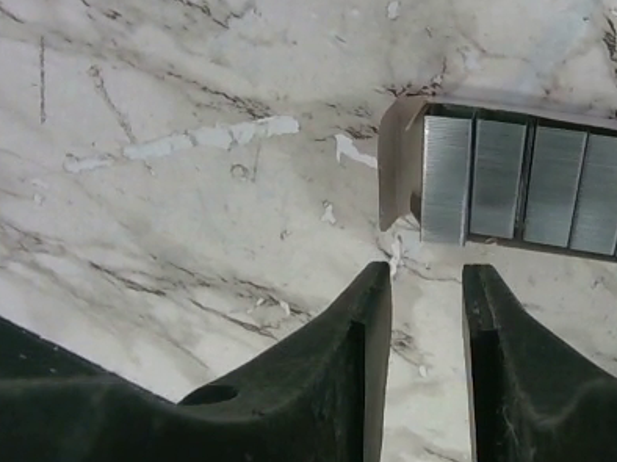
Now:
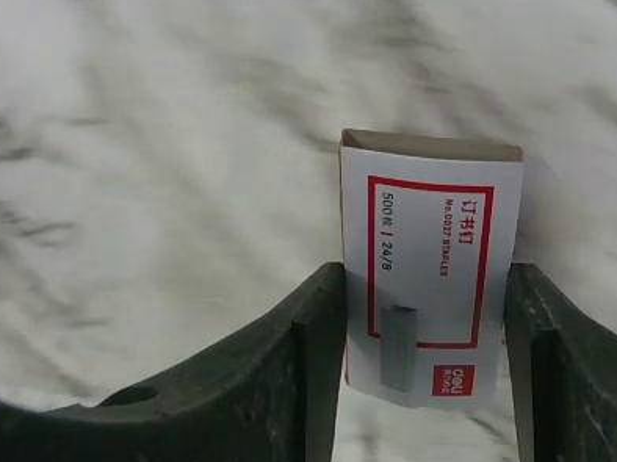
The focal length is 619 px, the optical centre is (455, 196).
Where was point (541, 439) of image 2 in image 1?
on the gripper
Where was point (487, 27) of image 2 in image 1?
out of view
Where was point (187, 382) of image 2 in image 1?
on the gripper
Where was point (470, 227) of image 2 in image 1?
out of view
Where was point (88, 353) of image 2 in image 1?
[247, 57]
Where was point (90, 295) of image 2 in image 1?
out of view
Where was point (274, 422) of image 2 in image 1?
on the gripper
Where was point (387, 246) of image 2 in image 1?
out of view
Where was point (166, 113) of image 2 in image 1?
out of view
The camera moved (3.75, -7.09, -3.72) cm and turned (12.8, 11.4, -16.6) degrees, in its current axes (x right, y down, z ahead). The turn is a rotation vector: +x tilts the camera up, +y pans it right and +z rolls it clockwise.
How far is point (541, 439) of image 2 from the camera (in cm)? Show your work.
Match in image 1: it moves with the camera, so can't triangulate
Estimated depth ≈ 8.9 cm
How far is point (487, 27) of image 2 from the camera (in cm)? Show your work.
Match in image 1: out of view, so can't triangulate
Estimated depth ≈ 14.5 cm
